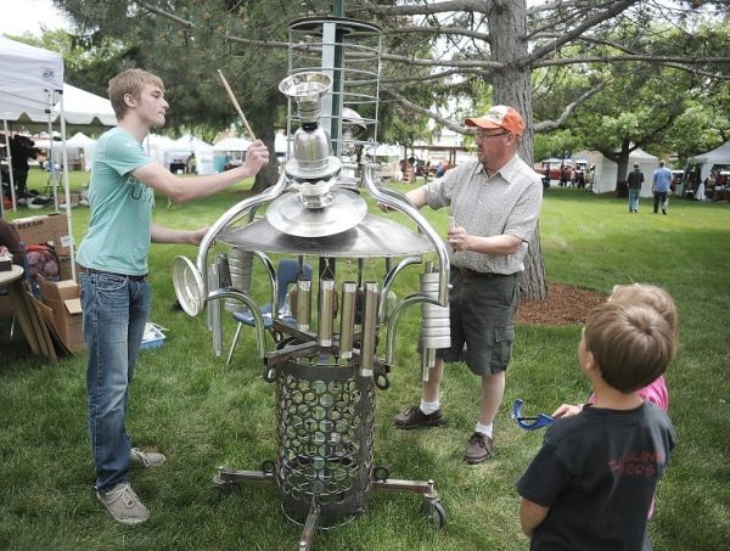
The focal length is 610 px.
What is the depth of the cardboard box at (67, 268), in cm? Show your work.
Edges: (67, 255), (67, 279)
Physical span ≈ 21.7 cm
Span in the image = 279 - 255 = 24 px
Depth = focal length · physical span / span in the image = 610 · 21.7 / 24 = 551.5 cm
